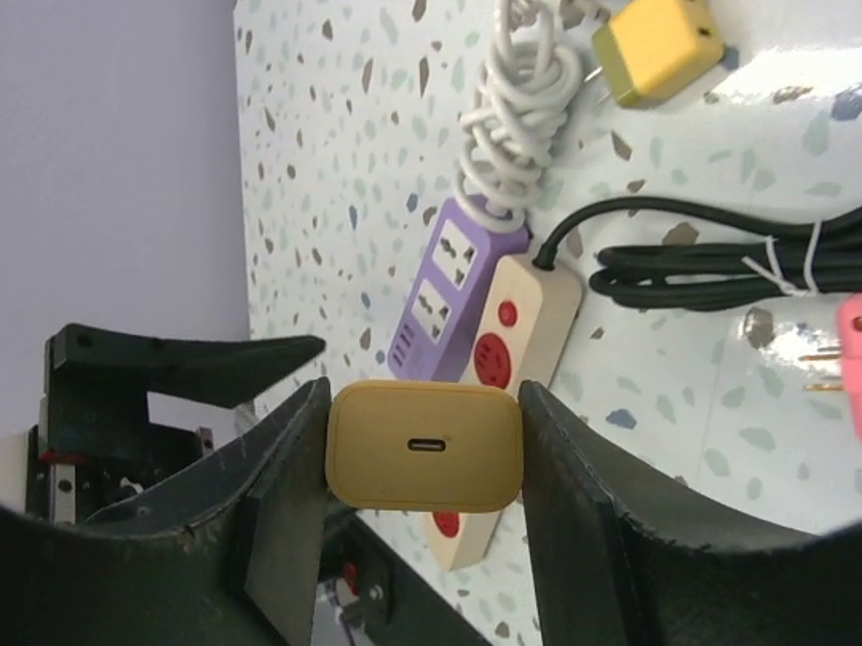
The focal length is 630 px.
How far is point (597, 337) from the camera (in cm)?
35.6
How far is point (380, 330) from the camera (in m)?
0.543
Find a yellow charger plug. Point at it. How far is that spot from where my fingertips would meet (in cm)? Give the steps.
Where the fingertips would meet: at (426, 395), depth ~ 14.9 cm
Yellow charger plug: at (663, 42), depth ~ 26.8 cm
Forward = object depth - fingertip depth = 26.8 - 14.9 = 11.9 cm
Right of the fingertips ~ 10.1 cm
Down from the fingertips ~ -13.7 cm
Distance = sqrt(forward**2 + right**2 + down**2) = sqrt(11.9**2 + 10.1**2 + (-13.7)**2) = 20.8 cm
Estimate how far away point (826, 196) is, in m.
0.251
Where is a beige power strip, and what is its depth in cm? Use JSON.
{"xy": [532, 305], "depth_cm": 34.8}
